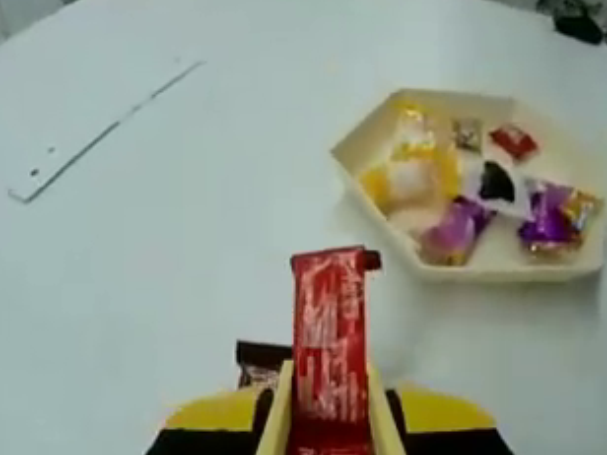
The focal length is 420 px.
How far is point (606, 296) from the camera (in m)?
0.24
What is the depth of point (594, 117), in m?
0.40
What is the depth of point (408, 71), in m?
0.45
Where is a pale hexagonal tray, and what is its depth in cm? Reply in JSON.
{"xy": [442, 105], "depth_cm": 35.5}
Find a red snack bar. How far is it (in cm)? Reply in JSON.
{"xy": [328, 436], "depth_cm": 11.8}
